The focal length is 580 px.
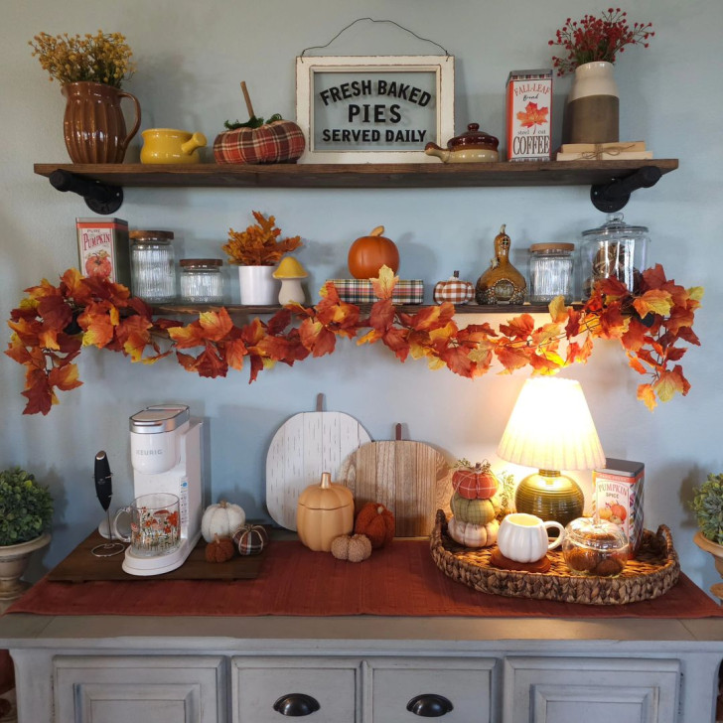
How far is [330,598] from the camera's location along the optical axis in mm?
1276

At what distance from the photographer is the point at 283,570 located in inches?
55.4

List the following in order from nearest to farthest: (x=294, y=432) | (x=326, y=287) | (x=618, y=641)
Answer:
1. (x=618, y=641)
2. (x=326, y=287)
3. (x=294, y=432)

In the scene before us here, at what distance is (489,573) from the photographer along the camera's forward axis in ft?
4.21

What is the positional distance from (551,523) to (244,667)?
30.0 inches

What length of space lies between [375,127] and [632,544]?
4.03ft

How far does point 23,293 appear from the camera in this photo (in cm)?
161

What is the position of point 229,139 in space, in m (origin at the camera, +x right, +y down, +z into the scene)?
(-0.31, -0.53, 1.38)

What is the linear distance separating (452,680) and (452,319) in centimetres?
86

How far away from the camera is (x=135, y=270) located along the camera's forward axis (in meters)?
1.49

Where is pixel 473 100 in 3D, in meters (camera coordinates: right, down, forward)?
(0.30, -0.69, 1.55)

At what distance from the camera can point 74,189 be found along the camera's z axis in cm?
141

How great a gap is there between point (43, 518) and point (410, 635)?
1.02m

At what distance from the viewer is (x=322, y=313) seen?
4.47ft

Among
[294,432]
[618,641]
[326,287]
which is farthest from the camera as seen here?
[294,432]

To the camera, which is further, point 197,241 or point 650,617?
point 197,241

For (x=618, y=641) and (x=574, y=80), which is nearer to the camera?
(x=618, y=641)

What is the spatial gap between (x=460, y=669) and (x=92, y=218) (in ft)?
4.34

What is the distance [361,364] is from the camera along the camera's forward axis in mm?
1640

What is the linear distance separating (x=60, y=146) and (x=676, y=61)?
164cm

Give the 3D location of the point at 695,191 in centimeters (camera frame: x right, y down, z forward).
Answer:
(89, -45, 155)

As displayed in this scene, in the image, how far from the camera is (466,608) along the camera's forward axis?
1.24 metres

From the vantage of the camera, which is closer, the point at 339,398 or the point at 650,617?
the point at 650,617
